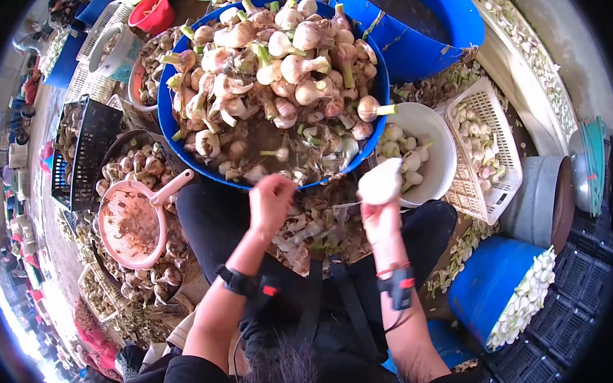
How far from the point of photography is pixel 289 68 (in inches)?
13.67

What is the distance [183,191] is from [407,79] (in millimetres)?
934

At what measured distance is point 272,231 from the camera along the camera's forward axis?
34.4 centimetres

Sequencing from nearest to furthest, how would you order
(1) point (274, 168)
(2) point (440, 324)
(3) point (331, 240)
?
(1) point (274, 168) → (3) point (331, 240) → (2) point (440, 324)

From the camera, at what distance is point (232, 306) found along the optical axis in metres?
0.291

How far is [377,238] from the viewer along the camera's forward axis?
1.182ft

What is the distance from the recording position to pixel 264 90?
1.324ft

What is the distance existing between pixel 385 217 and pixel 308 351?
276 millimetres

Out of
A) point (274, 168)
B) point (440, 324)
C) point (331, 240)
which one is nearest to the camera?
point (274, 168)

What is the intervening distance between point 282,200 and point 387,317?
11.06 inches

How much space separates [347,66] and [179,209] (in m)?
0.495

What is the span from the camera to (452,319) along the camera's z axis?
1.008m

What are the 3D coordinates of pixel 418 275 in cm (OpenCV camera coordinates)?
(26.3, 19.9, 41.8)

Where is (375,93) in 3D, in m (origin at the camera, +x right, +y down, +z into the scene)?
(0.179, -0.250, 0.482)

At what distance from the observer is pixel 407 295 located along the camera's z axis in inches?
10.94

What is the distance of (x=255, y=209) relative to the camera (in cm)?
35.4

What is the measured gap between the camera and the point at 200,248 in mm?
390

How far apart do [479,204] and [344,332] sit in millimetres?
746

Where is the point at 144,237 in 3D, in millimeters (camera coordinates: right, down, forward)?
(-457, 136, 462)

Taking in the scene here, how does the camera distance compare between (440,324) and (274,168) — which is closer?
(274,168)

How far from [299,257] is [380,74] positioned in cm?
53.9

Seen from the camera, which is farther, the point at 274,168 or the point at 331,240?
the point at 331,240
